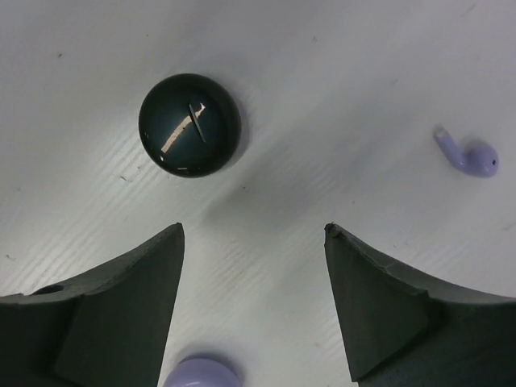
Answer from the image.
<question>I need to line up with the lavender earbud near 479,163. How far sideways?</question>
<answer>4.2 inches to the right</answer>
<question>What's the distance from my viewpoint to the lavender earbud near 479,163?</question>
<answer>5.9 inches</answer>
